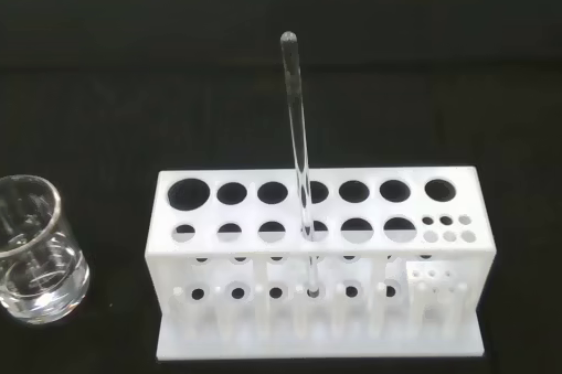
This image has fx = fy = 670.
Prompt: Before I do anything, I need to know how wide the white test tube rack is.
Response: 5 in

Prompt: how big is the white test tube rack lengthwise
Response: 9 in

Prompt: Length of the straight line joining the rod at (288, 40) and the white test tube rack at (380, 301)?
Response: 8 in

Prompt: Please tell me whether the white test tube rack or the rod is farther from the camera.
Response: The white test tube rack

